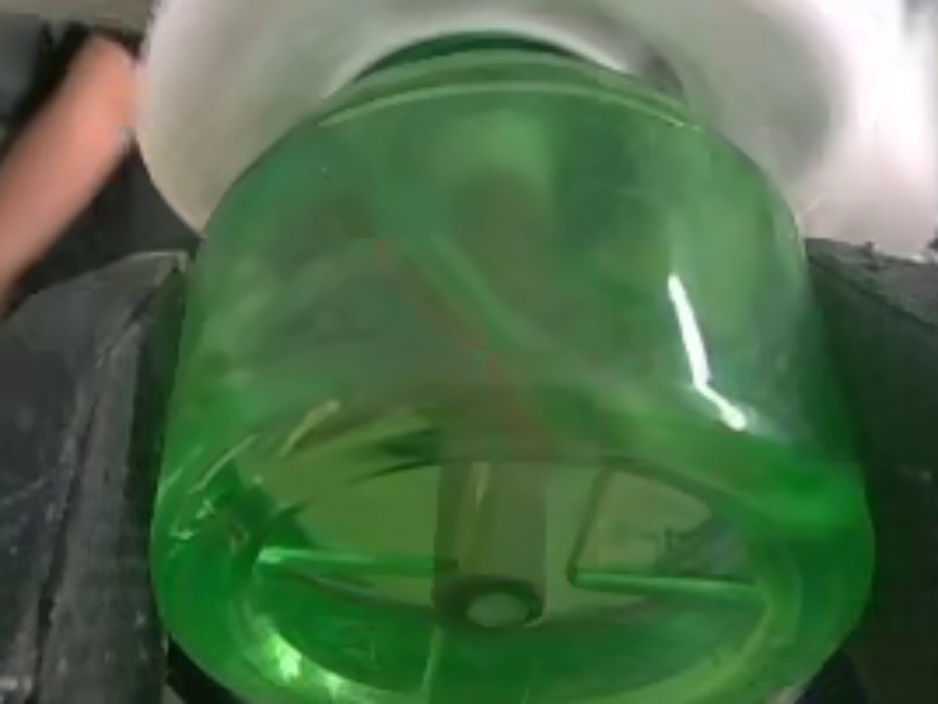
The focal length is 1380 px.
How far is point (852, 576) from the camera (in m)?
0.08
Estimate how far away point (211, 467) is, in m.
0.08
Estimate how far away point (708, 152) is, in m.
0.09
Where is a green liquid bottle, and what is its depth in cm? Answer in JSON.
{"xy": [491, 411], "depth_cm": 7.8}
